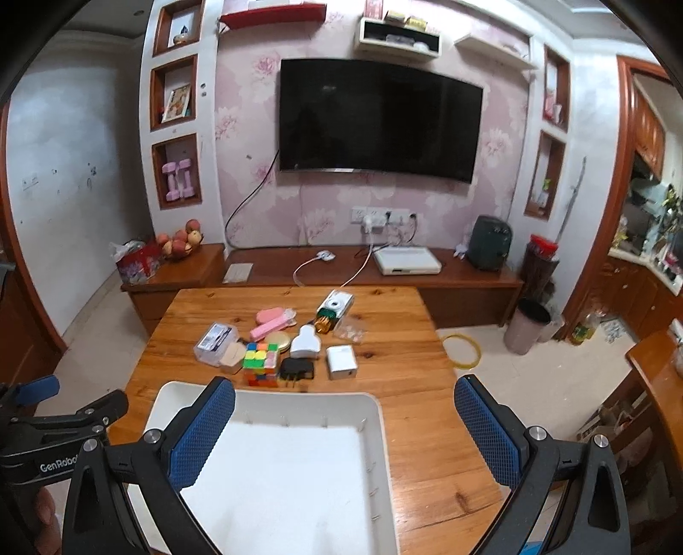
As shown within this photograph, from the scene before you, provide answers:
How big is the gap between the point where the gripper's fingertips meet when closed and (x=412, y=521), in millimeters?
298

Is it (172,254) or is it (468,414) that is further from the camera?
(172,254)

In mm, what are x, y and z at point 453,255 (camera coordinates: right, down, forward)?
(679, -288, 1544)

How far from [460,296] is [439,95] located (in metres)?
1.117

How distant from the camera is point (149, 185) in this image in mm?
1038

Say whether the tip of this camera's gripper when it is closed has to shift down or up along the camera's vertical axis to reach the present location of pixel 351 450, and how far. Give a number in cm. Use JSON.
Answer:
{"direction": "down", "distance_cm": 18.1}

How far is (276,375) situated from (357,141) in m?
1.179

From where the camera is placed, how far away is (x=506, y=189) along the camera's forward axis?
1388 millimetres

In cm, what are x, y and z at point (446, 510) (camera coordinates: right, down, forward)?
(14.0, 29.1, 26.0)

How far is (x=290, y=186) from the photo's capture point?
4.268 ft

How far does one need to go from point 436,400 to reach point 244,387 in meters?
0.336

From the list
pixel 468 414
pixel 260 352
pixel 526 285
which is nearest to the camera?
pixel 468 414

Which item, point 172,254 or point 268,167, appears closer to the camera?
point 172,254

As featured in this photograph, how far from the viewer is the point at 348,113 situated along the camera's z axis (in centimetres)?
104.5

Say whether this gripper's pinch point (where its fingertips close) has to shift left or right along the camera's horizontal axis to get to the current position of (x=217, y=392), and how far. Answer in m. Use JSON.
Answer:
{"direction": "left", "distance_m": 0.053}

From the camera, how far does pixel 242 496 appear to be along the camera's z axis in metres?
0.266

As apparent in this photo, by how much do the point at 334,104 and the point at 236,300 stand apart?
104.4cm

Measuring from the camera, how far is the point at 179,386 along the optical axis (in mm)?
325

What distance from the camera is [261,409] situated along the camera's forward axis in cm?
34.0

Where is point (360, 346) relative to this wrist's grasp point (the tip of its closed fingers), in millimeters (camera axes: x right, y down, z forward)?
(30, 54, 392)

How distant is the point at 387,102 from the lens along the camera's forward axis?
3.335ft

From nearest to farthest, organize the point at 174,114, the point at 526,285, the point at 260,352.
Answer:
the point at 260,352 < the point at 174,114 < the point at 526,285

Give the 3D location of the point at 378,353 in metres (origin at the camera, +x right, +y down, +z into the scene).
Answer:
(0.065, 0.102, 0.509)

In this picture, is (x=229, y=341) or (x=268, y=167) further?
(x=268, y=167)

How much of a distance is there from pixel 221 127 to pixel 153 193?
518mm

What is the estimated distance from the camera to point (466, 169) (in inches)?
49.21

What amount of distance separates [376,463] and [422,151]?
138.8 cm
